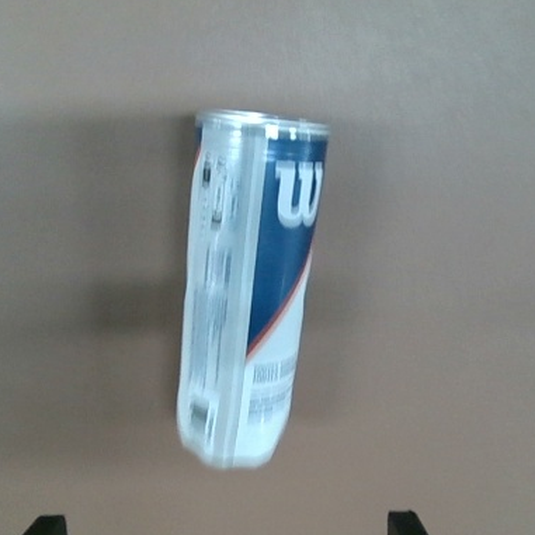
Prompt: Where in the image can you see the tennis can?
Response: x=249, y=292

